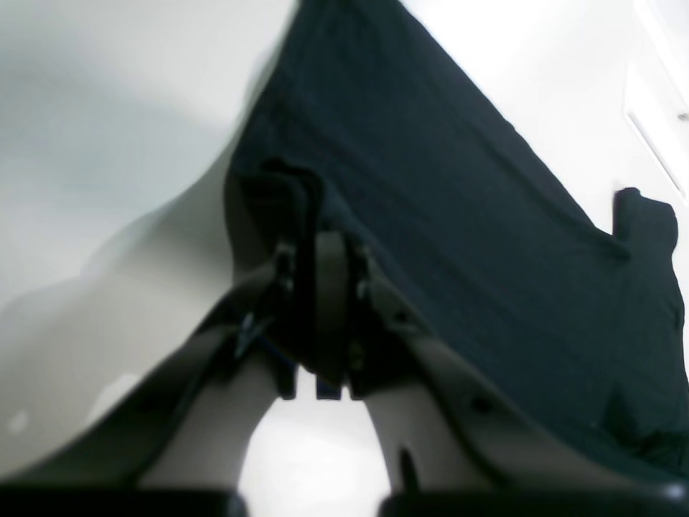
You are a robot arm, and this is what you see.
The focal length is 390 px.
What distance is the spot at pixel (115,250) from the camera at? In mm, please. Tell me briefly.
168 millimetres from the camera.
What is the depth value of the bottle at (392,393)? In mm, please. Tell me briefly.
I can't tell, because I don't see any bottle.
